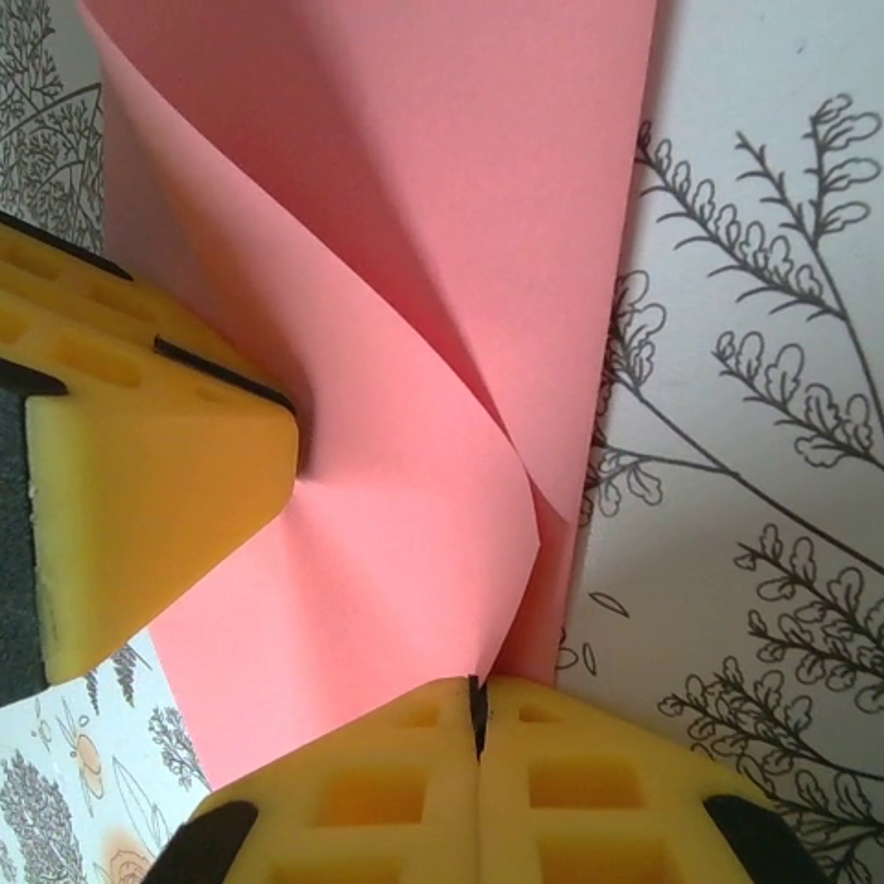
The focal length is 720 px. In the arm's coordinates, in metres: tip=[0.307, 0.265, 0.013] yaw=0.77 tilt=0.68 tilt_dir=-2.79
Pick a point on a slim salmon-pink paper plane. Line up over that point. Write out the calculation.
Slim salmon-pink paper plane: pixel (380, 188)
Going straight down, the gripper lands at: (486, 709)
Error right in the picture ≈ -0.012 m
Error up in the picture ≈ 0.067 m
Picture right, in the arm's axes = (cos(yaw), sin(yaw)) = (cos(0.77), sin(0.77)) = (0.718, 0.696)
Picture up, in the arm's axes = (-sin(yaw), cos(yaw)) = (-0.696, 0.718)
Move = error right × picture right + error up × picture up = -0.012 × (0.718, 0.696) + 0.067 × (-0.696, 0.718) = (-0.055, 0.040) m
Goal = tip + move = (0.307, 0.265) + (-0.055, 0.040) = (0.252, 0.305) m
Length of the move = √((-0.055)² + 0.040²) = 0.068 m
Lined up before moving (within 0.02 m)? 0.068 ≥ 0.02, so no
